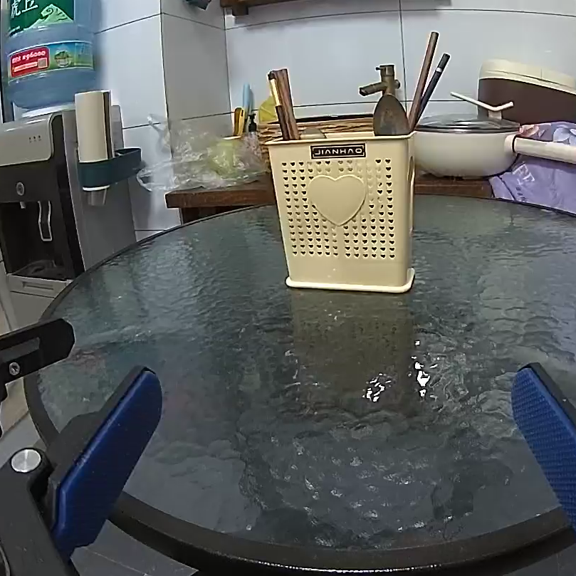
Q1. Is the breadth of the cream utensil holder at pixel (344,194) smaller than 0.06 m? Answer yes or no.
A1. no

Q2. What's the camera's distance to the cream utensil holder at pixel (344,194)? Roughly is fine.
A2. approx. 0.42 m

